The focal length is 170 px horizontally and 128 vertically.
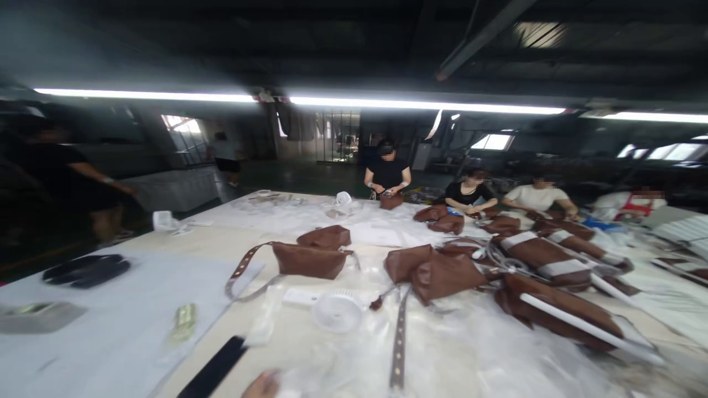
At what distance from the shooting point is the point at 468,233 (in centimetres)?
130.3

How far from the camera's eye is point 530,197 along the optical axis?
2.01m

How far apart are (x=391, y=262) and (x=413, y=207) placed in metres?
1.11

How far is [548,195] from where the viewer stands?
192.9 centimetres

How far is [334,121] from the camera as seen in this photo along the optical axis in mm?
7965

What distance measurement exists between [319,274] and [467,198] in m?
1.86

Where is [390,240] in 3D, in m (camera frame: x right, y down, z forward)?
(0.199, 0.358, 1.165)

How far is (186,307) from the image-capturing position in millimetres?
615

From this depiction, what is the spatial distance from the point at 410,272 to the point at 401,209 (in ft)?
3.02

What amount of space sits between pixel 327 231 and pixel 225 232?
0.67m

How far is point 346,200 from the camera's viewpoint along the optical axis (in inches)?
61.92

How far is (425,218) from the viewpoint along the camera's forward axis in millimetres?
1414

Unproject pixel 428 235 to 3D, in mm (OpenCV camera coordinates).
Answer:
(481, 334, 1238)

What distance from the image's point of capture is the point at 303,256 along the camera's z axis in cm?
78.1

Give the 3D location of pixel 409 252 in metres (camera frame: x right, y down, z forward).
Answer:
(0.249, 0.365, 0.903)

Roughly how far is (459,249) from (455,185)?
1.48 meters

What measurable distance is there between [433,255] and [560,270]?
1.547 feet

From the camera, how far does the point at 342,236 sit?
3.387 ft
